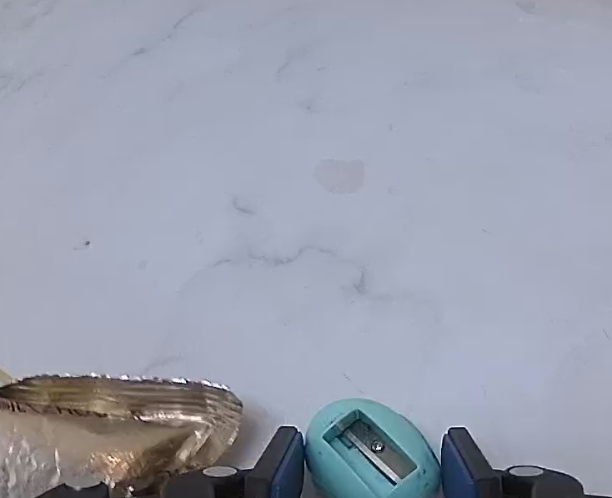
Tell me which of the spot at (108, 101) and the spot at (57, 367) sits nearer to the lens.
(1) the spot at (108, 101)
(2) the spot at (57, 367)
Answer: (2)
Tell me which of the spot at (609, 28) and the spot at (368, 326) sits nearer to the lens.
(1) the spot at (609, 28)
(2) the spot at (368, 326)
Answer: (2)
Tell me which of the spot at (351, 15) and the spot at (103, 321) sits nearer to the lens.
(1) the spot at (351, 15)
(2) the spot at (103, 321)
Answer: (2)
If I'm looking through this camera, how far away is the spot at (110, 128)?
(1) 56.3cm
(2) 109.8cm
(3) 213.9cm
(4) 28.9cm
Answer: (4)
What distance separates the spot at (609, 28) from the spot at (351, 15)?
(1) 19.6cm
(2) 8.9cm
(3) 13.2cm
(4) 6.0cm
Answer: (3)
